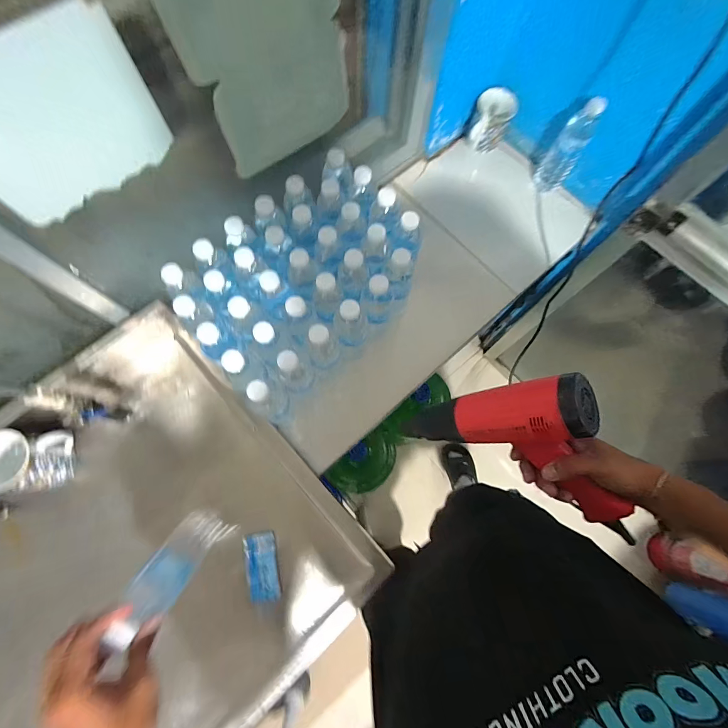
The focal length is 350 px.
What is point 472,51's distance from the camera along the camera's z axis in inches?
27.97

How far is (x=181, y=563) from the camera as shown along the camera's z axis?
45.6 centimetres

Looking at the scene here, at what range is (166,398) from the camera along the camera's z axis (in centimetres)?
67.7

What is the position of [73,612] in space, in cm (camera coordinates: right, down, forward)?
(-49.7, 42.4, 60.5)

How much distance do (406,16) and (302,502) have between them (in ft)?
2.974

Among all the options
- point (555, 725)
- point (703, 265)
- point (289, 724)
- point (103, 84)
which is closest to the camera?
point (555, 725)

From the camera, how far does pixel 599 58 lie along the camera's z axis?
66.8cm

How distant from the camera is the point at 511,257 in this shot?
3.031 feet

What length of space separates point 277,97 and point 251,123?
0.053 m

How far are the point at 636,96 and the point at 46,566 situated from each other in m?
1.356

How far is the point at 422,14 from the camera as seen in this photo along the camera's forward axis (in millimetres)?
590

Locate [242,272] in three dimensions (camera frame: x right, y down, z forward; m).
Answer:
(-0.204, -0.154, 0.595)

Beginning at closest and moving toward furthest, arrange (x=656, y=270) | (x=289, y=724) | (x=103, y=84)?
1. (x=103, y=84)
2. (x=289, y=724)
3. (x=656, y=270)

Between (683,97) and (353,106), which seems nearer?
(683,97)

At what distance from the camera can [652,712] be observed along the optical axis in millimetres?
189

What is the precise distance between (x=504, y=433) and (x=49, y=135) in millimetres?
610

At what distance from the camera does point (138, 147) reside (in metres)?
0.448

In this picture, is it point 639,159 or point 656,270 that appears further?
point 656,270

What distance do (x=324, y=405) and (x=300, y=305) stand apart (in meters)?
0.236

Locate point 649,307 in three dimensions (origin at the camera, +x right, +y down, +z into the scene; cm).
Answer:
(133.1, -26.4, 165.0)

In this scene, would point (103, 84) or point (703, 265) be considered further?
point (703, 265)

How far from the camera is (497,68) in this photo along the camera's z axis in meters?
0.764

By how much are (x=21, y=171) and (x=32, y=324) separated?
31.2 centimetres
